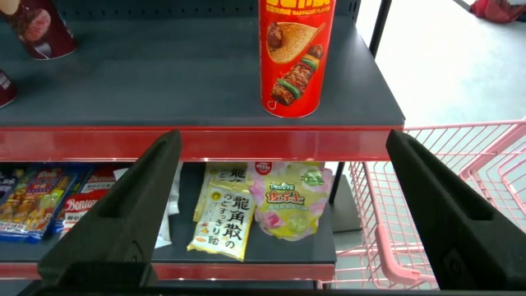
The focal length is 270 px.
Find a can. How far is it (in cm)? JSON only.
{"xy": [294, 20], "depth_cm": 21.4}
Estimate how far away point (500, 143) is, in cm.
58.5
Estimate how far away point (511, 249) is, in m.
0.068
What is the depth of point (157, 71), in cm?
36.6
